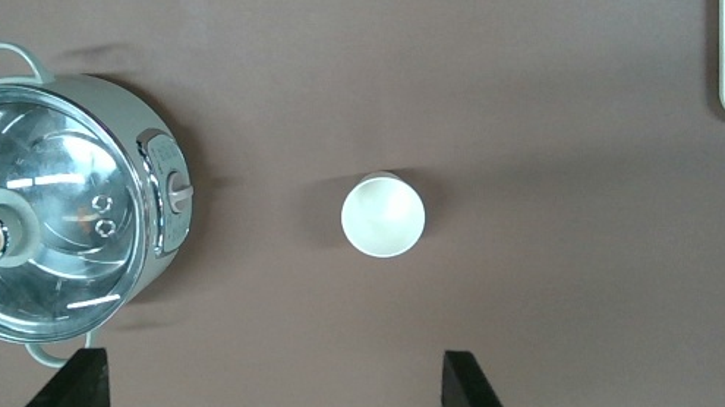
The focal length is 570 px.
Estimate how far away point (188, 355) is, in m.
0.667
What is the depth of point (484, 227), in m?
0.606
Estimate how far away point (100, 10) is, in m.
0.603
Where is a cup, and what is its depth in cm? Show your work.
Location: (383, 217)
Edge pixels: (353, 246), (412, 187)
Span in pixels = √((412 - 353)² + (246 - 187)²) = 83 px
Actual span ≈ 7.8 cm
Depth = focal length × actual span / span in pixels = 570 × 7.8 / 83 = 53.6 cm
